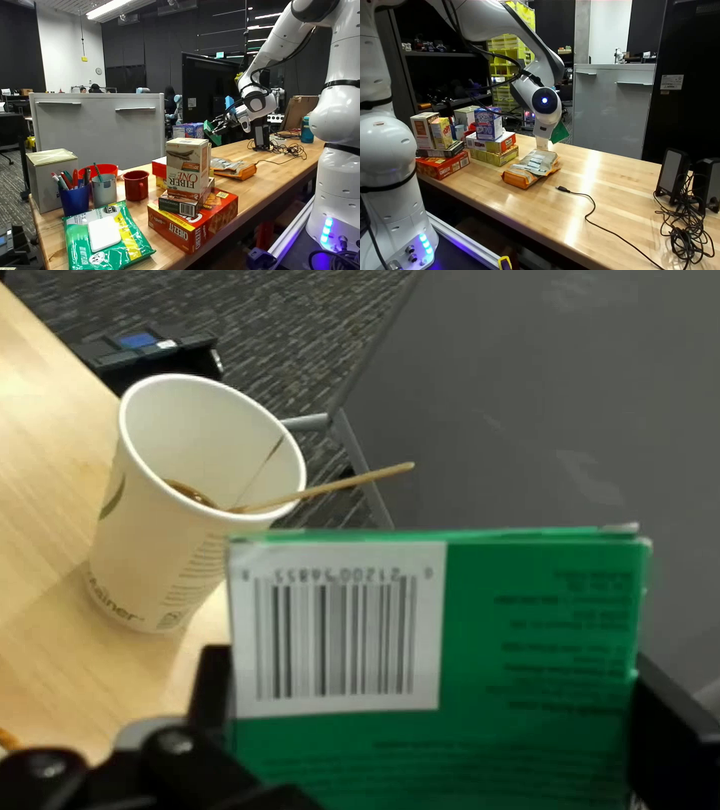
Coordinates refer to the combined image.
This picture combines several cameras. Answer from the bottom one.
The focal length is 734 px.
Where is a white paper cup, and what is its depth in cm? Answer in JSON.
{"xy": [156, 547], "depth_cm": 32.0}
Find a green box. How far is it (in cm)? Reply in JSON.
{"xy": [536, 637], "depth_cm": 14.8}
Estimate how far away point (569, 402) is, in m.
1.345
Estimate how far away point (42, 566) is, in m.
0.381
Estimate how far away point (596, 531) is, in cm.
14.5
